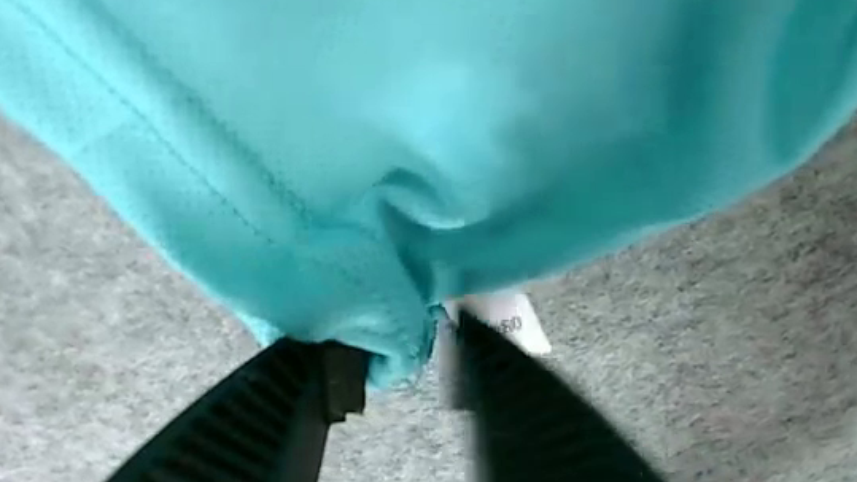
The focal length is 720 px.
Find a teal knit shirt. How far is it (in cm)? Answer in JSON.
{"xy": [430, 26], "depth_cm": 10.5}
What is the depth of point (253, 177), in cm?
11.6
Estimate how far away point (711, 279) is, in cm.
15.8
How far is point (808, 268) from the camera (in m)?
0.160
